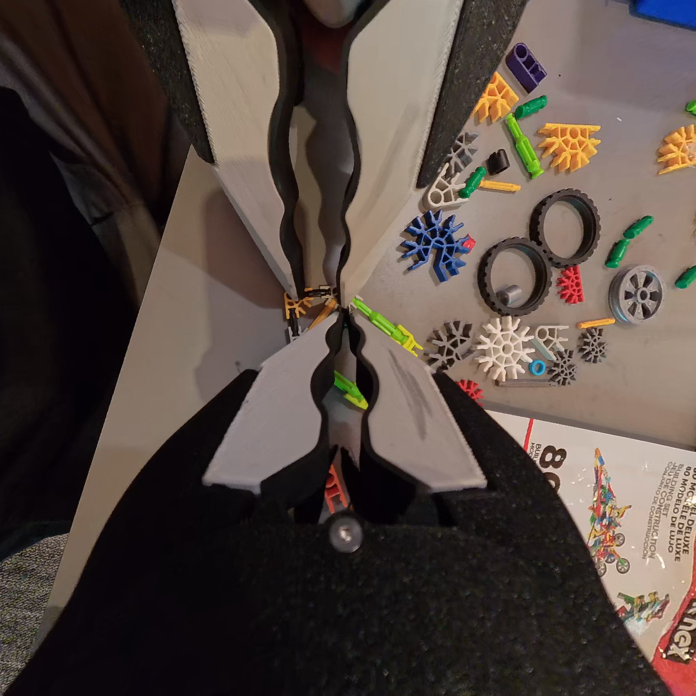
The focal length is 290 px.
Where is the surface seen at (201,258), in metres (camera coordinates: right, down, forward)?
(-0.071, -0.043, 0.140)

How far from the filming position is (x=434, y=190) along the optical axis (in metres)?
0.154

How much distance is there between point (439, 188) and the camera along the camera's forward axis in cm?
16.0

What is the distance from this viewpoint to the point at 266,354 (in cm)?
14.9

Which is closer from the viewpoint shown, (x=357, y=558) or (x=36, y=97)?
(x=357, y=558)

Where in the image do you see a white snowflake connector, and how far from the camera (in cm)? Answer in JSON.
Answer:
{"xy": [502, 346], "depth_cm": 16.9}

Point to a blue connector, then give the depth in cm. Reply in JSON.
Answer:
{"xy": [433, 243], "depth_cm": 15.6}

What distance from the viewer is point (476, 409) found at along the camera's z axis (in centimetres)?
8.2

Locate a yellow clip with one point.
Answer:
(409, 342)

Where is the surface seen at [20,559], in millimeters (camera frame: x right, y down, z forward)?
(-852, 552, 760)

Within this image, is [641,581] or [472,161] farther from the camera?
[641,581]

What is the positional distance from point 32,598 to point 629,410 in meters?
1.324

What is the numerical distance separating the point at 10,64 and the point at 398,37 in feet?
0.926

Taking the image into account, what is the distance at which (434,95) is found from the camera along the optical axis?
7.6cm

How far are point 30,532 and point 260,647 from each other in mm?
259

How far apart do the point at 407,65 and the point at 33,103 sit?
274mm

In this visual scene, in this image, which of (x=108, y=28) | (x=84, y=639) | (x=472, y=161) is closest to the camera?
(x=84, y=639)

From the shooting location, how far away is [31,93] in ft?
0.639

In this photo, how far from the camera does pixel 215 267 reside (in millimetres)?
142

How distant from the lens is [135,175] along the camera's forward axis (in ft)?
0.785

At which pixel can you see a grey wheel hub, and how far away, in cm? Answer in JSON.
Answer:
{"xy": [636, 293], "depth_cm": 18.4}
